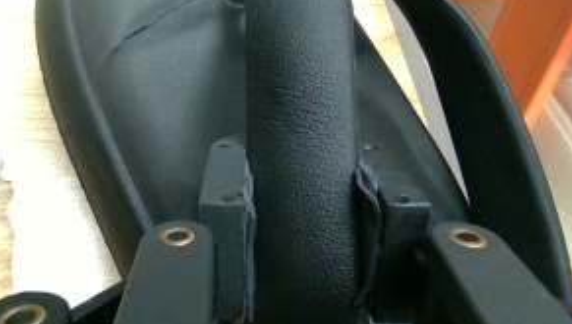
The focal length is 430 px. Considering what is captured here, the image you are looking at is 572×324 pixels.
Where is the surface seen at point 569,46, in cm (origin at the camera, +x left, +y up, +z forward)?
(-9.9, 4.1, 15.7)

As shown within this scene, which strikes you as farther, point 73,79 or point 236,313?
point 73,79

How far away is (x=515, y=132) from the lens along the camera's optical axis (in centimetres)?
18.0

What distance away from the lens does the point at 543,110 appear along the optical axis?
0.601 ft

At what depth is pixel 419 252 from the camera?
0.081 m

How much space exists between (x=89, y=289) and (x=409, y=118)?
0.161 metres

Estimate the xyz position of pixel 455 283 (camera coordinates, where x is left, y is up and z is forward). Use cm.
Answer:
(-2.5, -1.8, 6.5)

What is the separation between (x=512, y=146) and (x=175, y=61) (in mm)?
140

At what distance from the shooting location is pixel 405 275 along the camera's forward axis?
84 mm

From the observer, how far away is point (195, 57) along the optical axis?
0.543ft

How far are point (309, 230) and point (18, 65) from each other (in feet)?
0.431

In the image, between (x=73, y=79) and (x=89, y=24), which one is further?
(x=89, y=24)

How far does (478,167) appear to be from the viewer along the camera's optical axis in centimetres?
19.4

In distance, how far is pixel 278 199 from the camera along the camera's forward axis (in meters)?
0.093

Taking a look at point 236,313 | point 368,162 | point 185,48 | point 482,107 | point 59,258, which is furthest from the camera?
point 482,107

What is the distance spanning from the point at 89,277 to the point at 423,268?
0.107 metres

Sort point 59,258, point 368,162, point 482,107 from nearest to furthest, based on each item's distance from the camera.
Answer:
point 368,162 < point 59,258 < point 482,107

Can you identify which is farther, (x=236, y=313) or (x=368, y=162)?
(x=368, y=162)

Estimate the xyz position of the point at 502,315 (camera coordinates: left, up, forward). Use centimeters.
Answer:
(-2.8, -2.0, 5.8)

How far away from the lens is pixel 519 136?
0.588ft

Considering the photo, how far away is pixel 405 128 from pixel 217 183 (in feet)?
0.486

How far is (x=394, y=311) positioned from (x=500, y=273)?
0.026 meters

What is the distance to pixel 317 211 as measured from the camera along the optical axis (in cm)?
9.1
